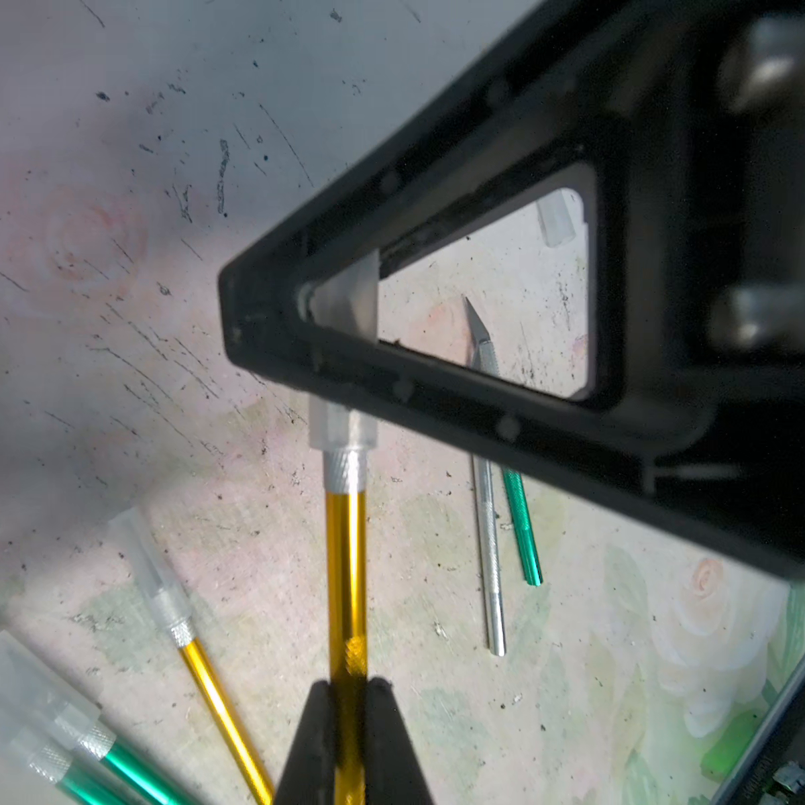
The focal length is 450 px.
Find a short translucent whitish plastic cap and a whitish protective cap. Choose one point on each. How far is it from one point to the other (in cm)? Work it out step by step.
Short translucent whitish plastic cap: pixel (43, 697), depth: about 13.9 cm
Whitish protective cap: pixel (159, 585), depth: about 15.0 cm
Offset across the image: about 4.2 cm
Depth offset = 15.0 - 13.9 = 1.1 cm
Distance = sqrt(offset across the image^2 + depth offset^2) = sqrt(4.2^2 + 1.1^2) = 4.3 cm
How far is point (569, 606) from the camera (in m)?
0.23
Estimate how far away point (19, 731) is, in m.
0.14
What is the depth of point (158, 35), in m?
0.16
